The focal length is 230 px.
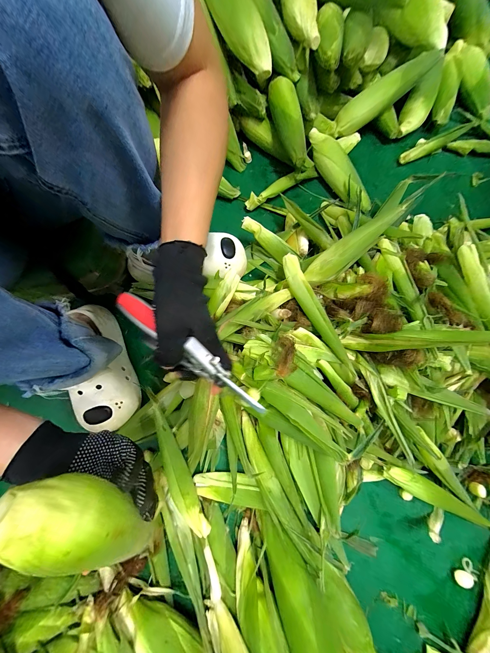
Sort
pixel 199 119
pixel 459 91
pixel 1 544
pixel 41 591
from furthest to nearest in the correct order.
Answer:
pixel 459 91 > pixel 41 591 > pixel 199 119 > pixel 1 544

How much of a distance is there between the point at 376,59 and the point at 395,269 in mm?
531

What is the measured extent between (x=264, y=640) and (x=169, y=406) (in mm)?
351

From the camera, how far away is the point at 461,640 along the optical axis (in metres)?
0.395

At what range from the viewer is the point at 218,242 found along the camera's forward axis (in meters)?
0.470

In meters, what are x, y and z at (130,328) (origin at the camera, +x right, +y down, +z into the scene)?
(-0.260, 0.004, 0.529)

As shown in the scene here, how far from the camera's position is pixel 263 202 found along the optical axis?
0.567 m

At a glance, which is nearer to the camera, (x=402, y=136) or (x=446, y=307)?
(x=446, y=307)

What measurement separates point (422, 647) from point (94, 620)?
53.5cm

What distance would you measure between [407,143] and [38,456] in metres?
0.988

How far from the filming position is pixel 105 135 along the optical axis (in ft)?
0.582

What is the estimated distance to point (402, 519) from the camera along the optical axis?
1.445 ft

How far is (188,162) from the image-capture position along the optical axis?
24.5 centimetres

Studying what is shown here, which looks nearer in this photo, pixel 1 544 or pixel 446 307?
pixel 1 544

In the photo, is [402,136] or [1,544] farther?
[402,136]

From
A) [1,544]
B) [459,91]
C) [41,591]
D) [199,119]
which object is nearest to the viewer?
[1,544]

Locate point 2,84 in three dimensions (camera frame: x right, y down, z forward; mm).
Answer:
(-137, -137, 132)

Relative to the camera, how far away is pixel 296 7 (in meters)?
0.466

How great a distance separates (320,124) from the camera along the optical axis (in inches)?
22.86

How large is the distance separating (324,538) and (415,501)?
0.221m

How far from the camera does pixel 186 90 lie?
218 millimetres

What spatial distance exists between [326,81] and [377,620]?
107.1 centimetres

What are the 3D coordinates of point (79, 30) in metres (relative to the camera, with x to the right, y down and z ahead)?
(-0.094, -0.168, 0.132)
